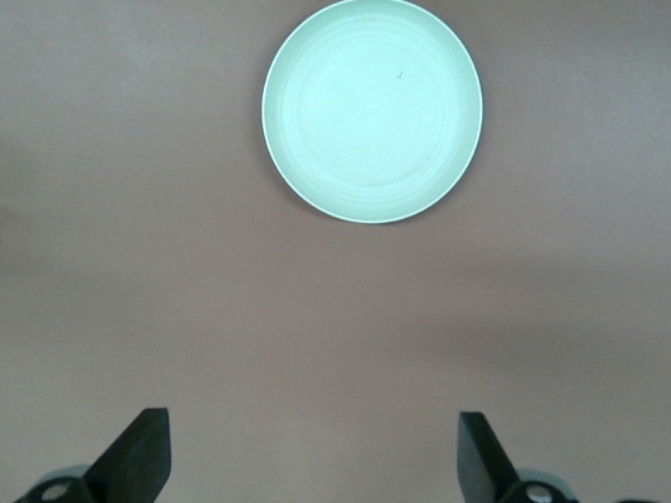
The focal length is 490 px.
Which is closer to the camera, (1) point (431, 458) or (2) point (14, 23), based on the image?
(2) point (14, 23)

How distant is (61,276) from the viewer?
0.57 m

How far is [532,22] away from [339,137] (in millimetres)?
231

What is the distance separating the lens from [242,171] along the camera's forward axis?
21.17 inches

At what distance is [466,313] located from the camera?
0.57 metres

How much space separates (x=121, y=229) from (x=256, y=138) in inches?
7.35

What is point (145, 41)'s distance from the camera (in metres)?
0.51

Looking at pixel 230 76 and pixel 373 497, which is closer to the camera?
pixel 230 76

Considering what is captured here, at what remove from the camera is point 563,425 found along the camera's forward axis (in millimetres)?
597

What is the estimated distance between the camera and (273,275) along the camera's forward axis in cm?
56.5

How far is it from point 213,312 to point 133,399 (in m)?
0.15

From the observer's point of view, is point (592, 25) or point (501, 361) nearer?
point (592, 25)

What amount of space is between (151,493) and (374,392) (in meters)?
0.48

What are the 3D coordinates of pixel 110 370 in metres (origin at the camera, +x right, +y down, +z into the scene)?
(-0.270, 0.144, 0.599)

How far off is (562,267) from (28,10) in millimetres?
634

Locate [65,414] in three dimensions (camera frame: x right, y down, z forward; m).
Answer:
(-0.334, 0.202, 0.615)

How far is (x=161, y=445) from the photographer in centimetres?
14.8

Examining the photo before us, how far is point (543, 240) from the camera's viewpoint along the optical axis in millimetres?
544

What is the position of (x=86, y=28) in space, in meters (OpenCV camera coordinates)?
(-0.257, -0.231, 0.508)

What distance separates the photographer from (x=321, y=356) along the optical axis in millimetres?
586

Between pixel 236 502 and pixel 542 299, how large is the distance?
1.513ft
